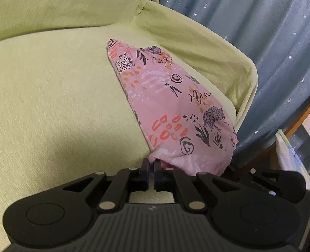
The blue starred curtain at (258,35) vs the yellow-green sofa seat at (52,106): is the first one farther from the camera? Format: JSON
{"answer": true}

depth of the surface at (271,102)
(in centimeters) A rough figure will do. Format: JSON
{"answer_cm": 60}

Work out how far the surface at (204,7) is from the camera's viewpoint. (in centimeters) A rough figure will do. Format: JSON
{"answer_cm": 59}

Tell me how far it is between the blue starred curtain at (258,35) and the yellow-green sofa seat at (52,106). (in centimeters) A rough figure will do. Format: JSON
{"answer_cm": 77}

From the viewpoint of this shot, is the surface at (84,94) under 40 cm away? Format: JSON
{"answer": true}

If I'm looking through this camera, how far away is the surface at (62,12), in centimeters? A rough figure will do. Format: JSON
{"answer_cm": 28}

